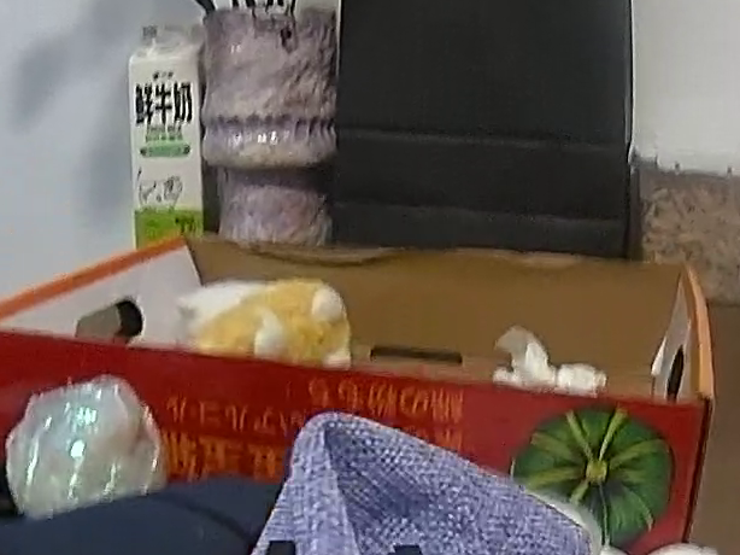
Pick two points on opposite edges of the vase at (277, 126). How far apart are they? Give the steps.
True size ≈ 12.4 cm
Endpoints: (202, 125), (334, 128)
Size in the image = √((334 - 202)² + (128 - 125)²) = 132 px
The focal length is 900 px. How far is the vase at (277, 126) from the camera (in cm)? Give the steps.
Distance from the camera = focal length · true size / size in the image = 900 · 12.4 / 132 = 84.5 cm
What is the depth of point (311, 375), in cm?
33.6
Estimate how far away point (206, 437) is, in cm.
36.2
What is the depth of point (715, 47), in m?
0.741
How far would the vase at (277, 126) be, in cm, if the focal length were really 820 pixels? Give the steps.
Distance from the camera = focal length · true size / size in the image = 820 · 12.4 / 132 = 77.0 cm
